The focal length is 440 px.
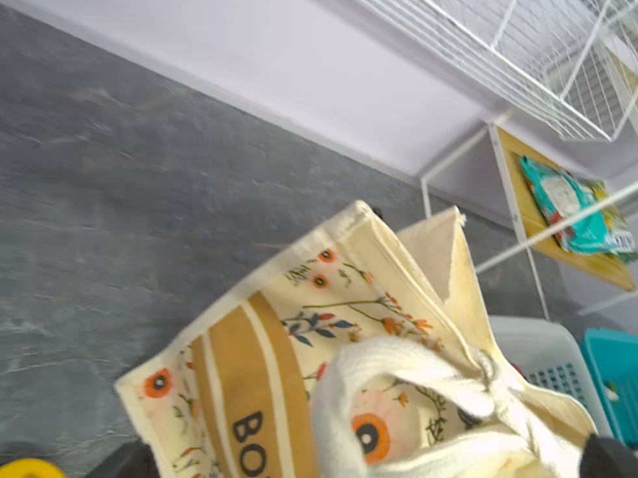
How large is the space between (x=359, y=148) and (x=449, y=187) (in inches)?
7.74

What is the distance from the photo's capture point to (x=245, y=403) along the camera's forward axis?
29.0 centimetres

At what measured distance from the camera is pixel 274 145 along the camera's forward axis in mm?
614

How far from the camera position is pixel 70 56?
20.07 inches

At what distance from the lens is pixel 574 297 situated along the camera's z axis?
2.931 ft

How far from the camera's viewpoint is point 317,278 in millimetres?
247

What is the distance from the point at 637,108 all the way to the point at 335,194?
392 mm

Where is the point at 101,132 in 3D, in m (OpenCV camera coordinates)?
(-0.230, -0.108, 0.489)

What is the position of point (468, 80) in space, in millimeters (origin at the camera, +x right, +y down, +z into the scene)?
(224, -220, 619)

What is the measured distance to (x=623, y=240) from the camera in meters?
0.665

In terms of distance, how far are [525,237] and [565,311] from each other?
15.45 inches

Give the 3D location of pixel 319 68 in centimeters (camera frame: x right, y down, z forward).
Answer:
(0.4, -22.2, 59.8)

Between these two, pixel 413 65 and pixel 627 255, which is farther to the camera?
pixel 627 255

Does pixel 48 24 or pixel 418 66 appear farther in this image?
pixel 418 66

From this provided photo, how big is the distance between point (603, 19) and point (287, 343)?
1.782ft

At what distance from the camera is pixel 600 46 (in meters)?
0.528

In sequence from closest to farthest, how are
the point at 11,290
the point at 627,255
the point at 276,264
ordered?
the point at 276,264
the point at 11,290
the point at 627,255

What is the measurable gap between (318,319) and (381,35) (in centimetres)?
42.6

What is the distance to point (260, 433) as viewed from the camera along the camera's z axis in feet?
0.930

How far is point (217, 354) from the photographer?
0.303m

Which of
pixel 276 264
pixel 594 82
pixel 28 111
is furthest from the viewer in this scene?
pixel 594 82

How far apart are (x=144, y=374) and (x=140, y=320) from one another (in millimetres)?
50

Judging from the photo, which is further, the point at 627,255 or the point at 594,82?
the point at 627,255
